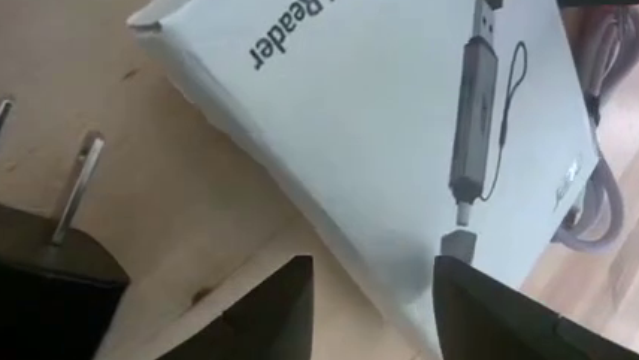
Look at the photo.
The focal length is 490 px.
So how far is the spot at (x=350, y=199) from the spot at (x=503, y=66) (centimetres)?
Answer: about 5.1 centimetres
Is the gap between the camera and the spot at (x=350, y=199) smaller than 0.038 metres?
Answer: nope
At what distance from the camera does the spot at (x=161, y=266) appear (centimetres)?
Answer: about 10.1 centimetres
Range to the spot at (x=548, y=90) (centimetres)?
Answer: about 12.6 centimetres
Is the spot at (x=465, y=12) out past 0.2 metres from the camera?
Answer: nope
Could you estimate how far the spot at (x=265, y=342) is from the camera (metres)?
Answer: about 0.065 metres
